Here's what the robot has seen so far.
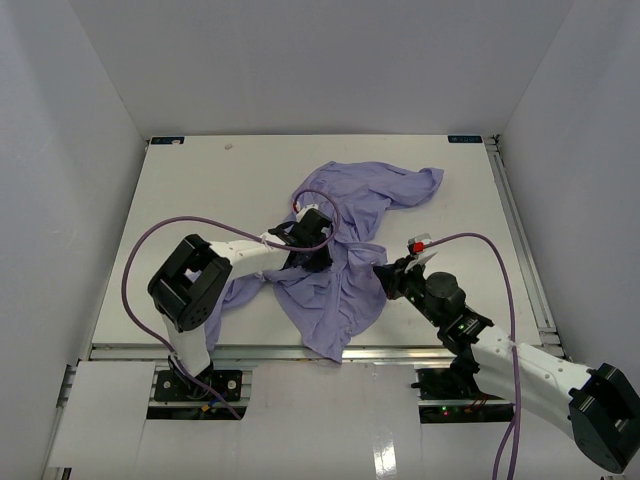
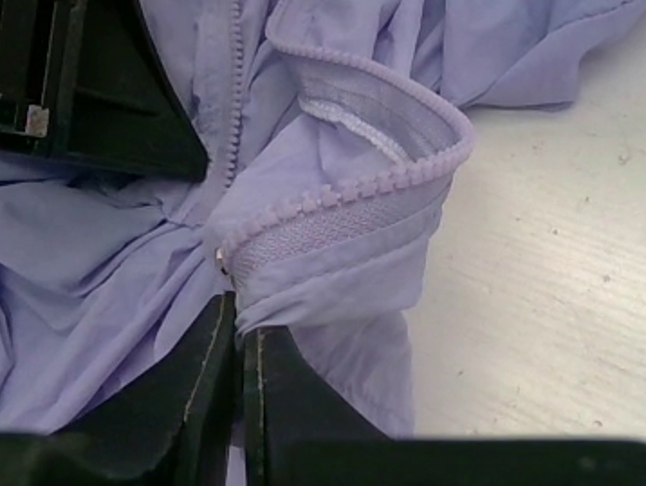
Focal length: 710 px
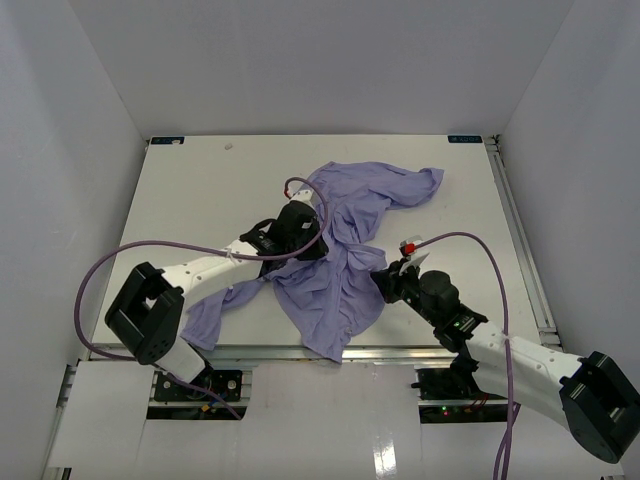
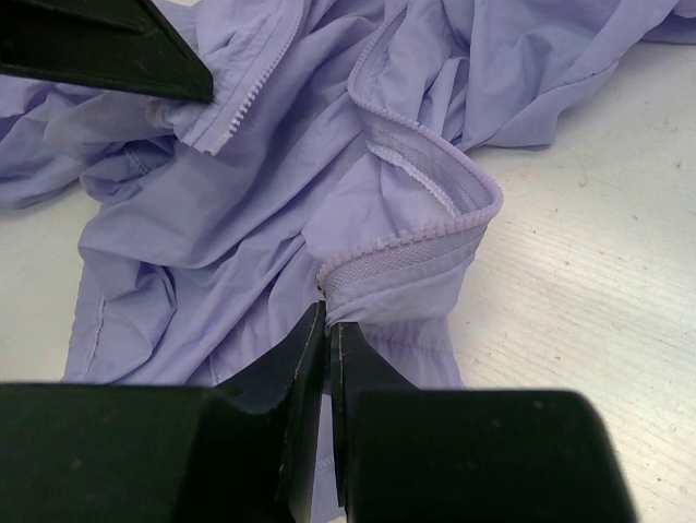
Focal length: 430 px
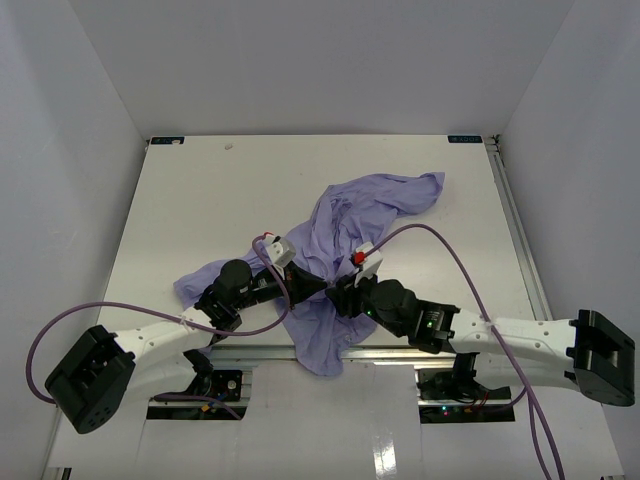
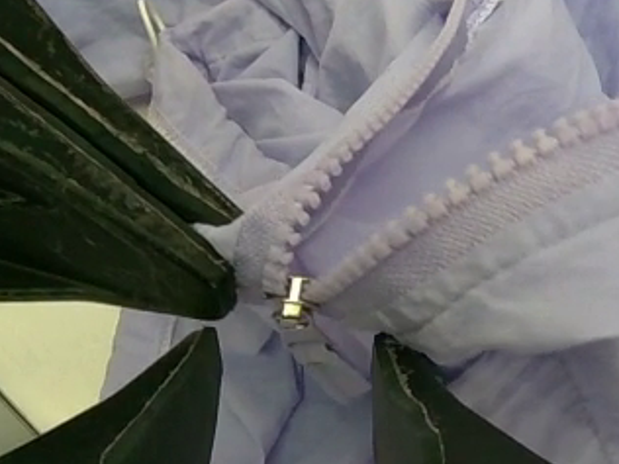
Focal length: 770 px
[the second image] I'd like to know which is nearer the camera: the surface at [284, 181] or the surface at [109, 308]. the surface at [284, 181]
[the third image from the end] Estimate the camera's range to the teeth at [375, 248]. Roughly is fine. about 5 inches
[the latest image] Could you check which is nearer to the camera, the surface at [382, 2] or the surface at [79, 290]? the surface at [79, 290]
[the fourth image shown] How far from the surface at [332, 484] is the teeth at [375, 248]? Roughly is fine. about 3 inches
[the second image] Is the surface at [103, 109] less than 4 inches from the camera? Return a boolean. false
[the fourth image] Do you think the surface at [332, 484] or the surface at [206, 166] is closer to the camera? the surface at [332, 484]
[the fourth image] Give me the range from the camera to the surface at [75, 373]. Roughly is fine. about 10 inches
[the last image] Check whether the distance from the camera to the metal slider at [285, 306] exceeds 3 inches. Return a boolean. true
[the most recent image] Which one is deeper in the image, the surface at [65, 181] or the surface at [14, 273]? the surface at [14, 273]
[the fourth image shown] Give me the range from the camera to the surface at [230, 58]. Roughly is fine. about 8 inches
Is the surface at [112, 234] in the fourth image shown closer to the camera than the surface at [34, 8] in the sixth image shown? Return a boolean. false
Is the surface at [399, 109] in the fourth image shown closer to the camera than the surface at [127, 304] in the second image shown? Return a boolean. true
